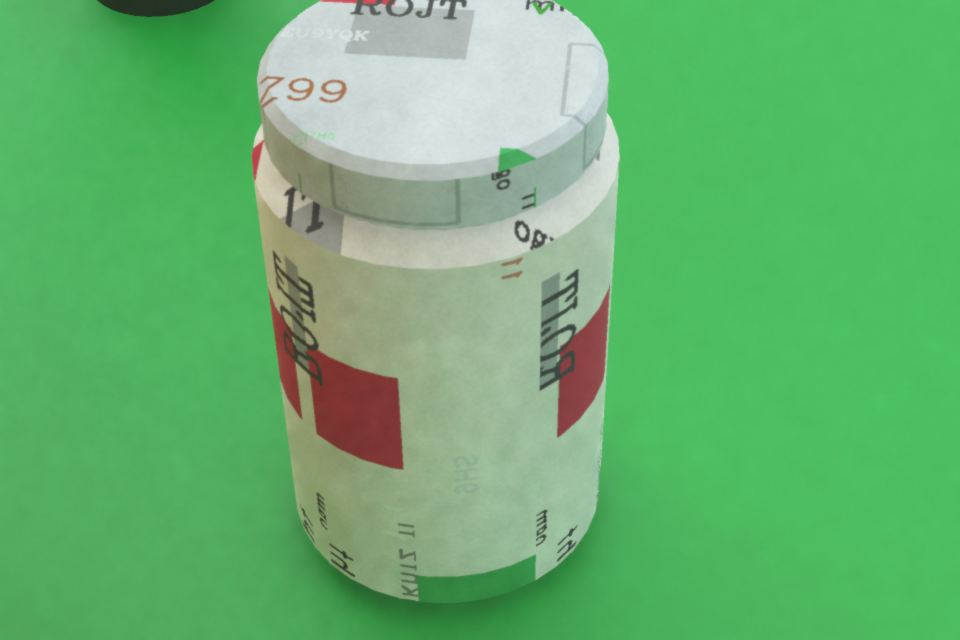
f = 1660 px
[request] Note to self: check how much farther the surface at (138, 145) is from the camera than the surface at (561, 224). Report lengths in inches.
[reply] Relative to the surface at (561, 224), the surface at (138, 145) is further back by 7.6 in.
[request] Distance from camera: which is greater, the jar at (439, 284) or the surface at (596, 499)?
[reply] Measured from the camera, the farther of the jar at (439, 284) and the surface at (596, 499) is the surface at (596, 499).
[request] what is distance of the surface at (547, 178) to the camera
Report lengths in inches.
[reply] In camera coordinates, the surface at (547, 178) has a depth of 11.7 in.
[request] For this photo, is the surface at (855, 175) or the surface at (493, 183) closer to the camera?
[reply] Out of the surface at (855, 175) and the surface at (493, 183), closest to the camera is the surface at (493, 183).
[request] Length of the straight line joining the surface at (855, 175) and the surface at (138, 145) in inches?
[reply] Measured in 3D, the distance from the surface at (855, 175) to the surface at (138, 145) is 8.4 in.
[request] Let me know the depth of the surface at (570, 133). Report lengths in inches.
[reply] Relative to the camera, the surface at (570, 133) sits at a depth of 11.7 in.
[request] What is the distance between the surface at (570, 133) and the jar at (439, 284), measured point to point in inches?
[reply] The 3D distance between the surface at (570, 133) and the jar at (439, 284) comes to 1.4 in.
